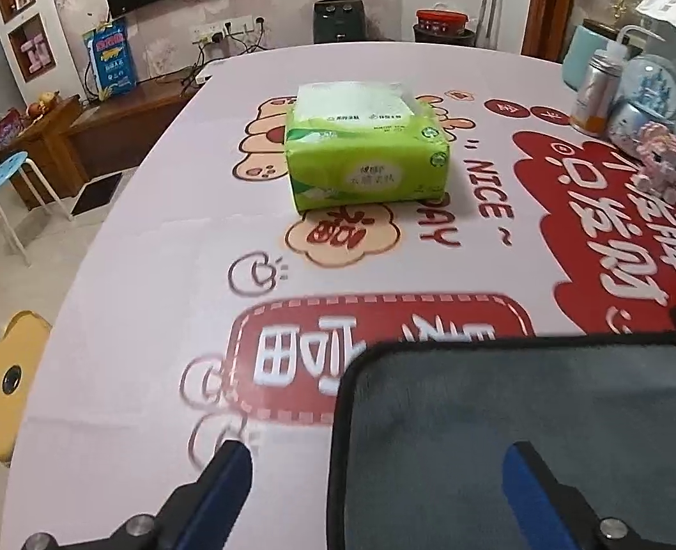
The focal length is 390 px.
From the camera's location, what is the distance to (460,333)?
0.256m

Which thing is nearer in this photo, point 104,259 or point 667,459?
point 667,459

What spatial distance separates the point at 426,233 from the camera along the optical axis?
320 mm

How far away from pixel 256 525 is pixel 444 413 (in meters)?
0.126

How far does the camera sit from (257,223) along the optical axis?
344 mm

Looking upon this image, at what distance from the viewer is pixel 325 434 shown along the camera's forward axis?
0.218 metres

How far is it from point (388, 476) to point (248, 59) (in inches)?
30.04

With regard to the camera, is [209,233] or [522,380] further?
[209,233]

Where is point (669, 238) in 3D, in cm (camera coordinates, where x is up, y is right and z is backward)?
(5.9, 35.0, -31.3)

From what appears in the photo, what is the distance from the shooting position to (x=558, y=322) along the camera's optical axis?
25.5 cm

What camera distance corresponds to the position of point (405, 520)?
16.4cm

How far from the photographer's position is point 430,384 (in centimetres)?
21.6

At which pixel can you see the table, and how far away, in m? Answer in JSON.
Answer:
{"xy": [133, 308], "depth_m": 0.296}

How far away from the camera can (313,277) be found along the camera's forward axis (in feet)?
0.976

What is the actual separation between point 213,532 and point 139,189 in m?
0.426

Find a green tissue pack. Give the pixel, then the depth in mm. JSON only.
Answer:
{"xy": [366, 148], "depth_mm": 303}

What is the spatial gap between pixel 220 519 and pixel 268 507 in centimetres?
13.1

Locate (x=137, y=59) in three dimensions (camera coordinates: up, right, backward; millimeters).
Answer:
(1285, -1157, -1811)

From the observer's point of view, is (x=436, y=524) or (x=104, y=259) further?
(x=104, y=259)
